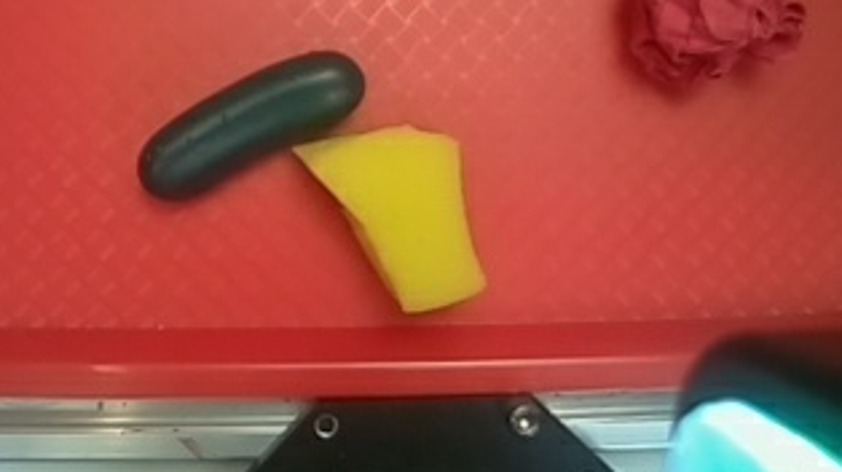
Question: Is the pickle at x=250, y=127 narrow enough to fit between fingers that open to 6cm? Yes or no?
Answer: yes

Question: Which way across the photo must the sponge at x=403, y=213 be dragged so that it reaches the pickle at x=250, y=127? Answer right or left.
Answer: left

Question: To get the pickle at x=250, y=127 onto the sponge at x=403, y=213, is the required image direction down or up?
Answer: down

